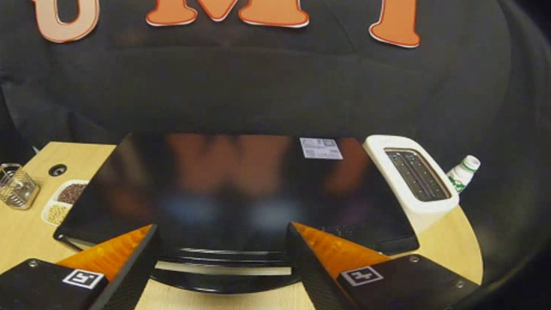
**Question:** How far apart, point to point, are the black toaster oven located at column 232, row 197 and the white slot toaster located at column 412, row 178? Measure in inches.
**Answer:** about 11.7 inches

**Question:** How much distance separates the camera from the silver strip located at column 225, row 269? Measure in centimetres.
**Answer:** about 18.0 centimetres

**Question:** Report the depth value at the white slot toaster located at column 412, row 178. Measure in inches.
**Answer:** about 14.1 inches

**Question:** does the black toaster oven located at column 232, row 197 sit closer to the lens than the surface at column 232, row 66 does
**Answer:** yes

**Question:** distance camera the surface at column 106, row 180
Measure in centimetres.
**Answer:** about 22.4 centimetres

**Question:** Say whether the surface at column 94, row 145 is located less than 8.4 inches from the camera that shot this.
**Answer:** no

